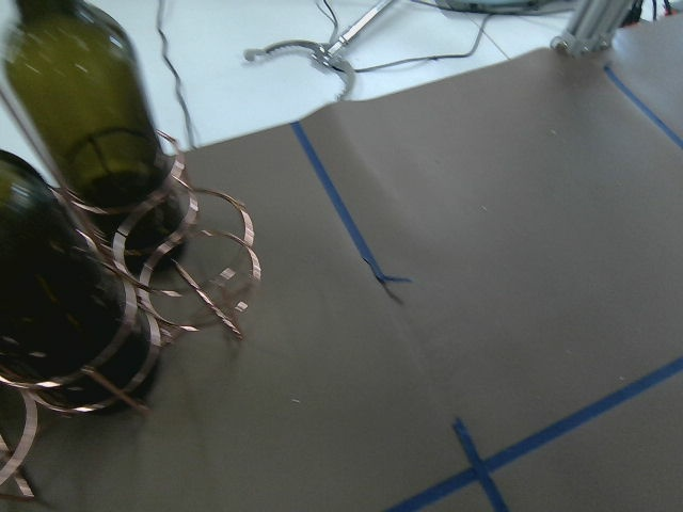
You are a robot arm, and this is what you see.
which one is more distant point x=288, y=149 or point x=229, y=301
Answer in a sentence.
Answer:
Point x=288, y=149 is the more distant one.
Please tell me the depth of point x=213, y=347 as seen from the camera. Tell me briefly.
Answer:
Approximately 386 mm.
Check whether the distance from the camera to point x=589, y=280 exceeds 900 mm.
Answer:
No.
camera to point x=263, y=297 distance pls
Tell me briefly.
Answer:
Roughly 411 mm from the viewpoint.
